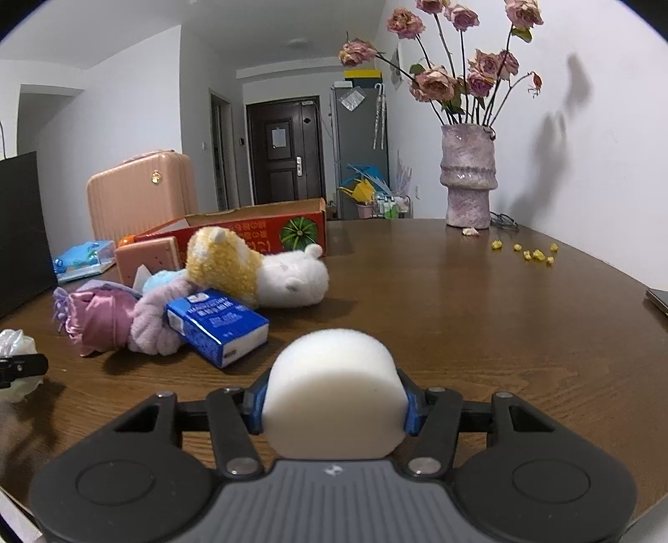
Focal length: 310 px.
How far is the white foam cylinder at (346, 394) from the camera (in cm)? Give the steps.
Real span ~ 4.6 cm
Edges: (266, 394), (405, 394)
Span in the image = 405 - 266 = 139 px
Distance = focal length * real span / span in the image = 310 * 4.6 / 139 = 10.3 cm
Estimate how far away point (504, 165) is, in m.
0.749
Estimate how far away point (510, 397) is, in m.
0.084
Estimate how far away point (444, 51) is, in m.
0.983
